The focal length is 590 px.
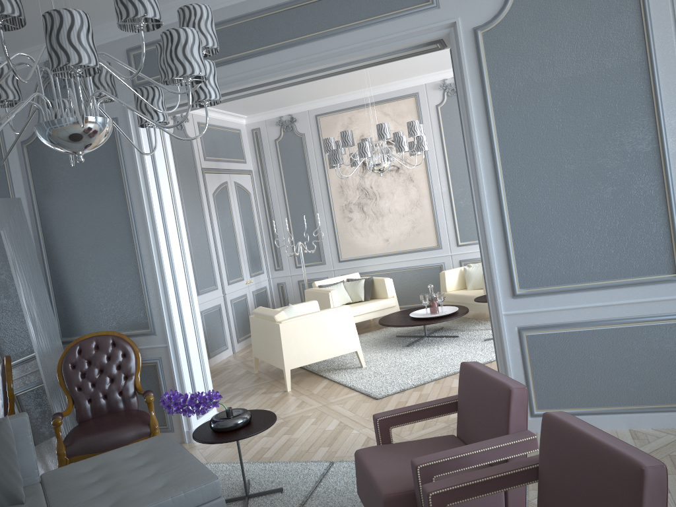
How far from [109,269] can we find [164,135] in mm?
980

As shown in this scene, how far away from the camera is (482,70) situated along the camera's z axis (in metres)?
3.06

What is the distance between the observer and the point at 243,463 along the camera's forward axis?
132 inches

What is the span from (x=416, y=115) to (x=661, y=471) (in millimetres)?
5783

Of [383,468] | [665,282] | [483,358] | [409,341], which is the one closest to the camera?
[383,468]

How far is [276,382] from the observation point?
5.01m

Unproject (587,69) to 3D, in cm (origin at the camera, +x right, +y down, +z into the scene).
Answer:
(124, -86, 292)

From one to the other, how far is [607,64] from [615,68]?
42mm

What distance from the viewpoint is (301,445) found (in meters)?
3.51

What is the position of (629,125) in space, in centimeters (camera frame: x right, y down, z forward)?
(143, -58, 288)

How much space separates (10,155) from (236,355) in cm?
318

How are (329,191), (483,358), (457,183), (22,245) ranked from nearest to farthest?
(22,245) < (483,358) < (457,183) < (329,191)

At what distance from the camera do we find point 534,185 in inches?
120

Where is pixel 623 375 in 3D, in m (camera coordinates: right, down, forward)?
(1.46, 0.68, 3.00)

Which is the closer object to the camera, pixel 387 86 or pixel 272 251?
pixel 387 86

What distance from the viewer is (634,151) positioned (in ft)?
9.47

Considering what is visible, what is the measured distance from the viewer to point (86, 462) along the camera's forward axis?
2.76m

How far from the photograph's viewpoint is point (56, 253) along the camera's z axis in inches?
160

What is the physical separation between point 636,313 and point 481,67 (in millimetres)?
1481

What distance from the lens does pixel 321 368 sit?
5174mm

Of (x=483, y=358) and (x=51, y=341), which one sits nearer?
(x=51, y=341)

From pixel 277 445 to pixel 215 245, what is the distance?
3.25 m

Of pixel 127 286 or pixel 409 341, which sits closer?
pixel 127 286
